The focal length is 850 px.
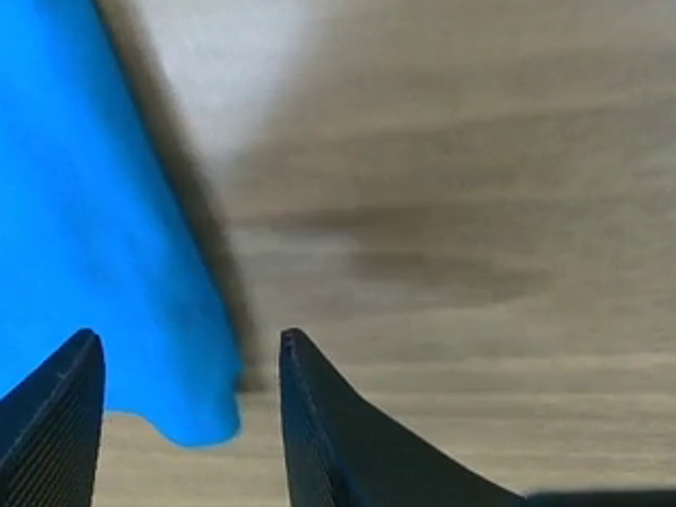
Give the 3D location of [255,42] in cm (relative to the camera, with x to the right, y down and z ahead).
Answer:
(-1.4, -3.6, 14.2)

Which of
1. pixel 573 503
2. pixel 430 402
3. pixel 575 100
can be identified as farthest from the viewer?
pixel 430 402

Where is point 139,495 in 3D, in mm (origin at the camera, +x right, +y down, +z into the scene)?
(-53, 65, 223)

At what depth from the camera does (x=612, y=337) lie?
15.6 cm

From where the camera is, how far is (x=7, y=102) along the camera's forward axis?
157 mm

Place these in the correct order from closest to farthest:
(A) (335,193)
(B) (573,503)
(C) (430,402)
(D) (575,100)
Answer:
(B) (573,503), (D) (575,100), (A) (335,193), (C) (430,402)

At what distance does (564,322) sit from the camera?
0.157 meters

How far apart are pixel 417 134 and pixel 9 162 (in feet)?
0.269

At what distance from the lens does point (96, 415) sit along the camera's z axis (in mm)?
133

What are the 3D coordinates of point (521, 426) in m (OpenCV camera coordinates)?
(0.035, 0.034, 0.173)

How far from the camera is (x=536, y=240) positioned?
0.149 meters

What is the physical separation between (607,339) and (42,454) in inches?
4.03

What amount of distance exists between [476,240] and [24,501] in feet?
0.301

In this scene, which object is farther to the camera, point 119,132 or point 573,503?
point 119,132

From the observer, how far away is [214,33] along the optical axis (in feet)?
0.470

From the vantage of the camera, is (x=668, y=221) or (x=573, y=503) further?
(x=668, y=221)

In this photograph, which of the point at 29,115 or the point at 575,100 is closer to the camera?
the point at 575,100

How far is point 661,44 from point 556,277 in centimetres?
4.3

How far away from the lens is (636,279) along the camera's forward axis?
0.487ft

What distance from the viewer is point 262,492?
20.7 centimetres

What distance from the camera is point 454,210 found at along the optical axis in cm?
15.0

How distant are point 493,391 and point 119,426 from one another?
0.095 m

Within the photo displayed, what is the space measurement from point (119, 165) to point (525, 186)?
0.237ft
